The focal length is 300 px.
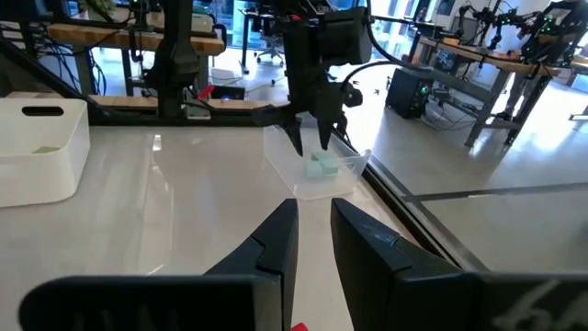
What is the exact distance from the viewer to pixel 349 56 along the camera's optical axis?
0.390m

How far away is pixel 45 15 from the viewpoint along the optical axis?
136.6 centimetres

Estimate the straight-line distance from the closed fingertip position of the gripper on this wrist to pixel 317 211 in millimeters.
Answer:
368

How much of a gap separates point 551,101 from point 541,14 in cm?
250.0

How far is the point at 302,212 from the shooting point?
1.523ft

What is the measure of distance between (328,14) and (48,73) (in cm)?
52.6

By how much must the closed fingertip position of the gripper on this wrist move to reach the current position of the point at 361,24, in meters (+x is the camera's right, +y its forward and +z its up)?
(0.077, 0.266, 0.193)

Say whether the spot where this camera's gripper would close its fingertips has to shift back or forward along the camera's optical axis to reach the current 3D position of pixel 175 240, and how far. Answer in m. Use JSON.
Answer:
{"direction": "forward", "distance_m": 0.271}

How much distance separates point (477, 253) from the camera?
1.653 m

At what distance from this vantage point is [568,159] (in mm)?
3004

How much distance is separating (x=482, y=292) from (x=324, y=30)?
1.299 ft

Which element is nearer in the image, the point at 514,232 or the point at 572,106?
the point at 514,232

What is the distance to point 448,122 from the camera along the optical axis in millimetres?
3326

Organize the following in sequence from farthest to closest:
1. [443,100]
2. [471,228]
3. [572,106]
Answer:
[572,106], [443,100], [471,228]

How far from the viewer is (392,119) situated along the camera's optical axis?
329.2cm

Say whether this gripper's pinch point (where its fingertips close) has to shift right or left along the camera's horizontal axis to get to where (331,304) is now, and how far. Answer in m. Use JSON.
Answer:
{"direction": "right", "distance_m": 0.034}

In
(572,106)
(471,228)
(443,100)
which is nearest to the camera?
(471,228)

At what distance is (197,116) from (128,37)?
3.424 ft

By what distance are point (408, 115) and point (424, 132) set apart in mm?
376

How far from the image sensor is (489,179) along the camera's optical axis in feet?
7.946

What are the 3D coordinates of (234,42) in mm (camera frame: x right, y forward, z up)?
(-797, 4154, 1666)

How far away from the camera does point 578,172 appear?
9.119ft

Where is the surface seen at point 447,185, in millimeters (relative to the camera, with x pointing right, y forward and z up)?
(1183, 2254, -174)

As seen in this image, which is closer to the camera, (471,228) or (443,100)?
(471,228)

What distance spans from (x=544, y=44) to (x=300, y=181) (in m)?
3.520

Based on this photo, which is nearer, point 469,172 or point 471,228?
point 471,228

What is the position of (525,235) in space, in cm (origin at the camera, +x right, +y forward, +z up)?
(147.3, 185.8, -46.2)
